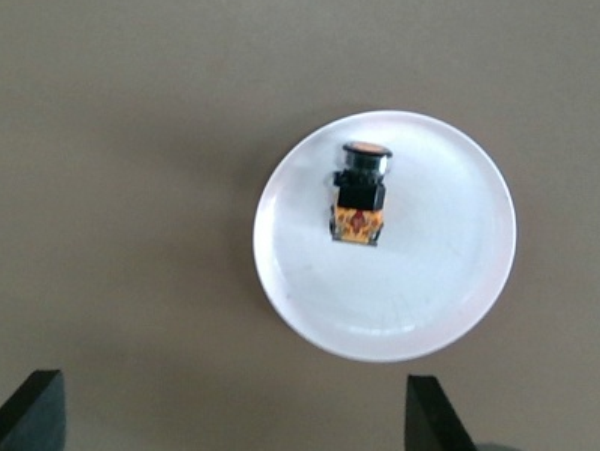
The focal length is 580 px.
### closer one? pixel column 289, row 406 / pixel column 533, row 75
Pixel column 533, row 75.

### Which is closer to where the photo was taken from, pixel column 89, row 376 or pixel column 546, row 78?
Pixel column 546, row 78.

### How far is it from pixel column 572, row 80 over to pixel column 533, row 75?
2.7 cm.

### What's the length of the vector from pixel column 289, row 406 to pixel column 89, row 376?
16.2 cm.

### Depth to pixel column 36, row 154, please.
41.7 cm.

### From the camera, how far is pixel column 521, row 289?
44.8 cm.

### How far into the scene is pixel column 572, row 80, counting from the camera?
40.1 cm.

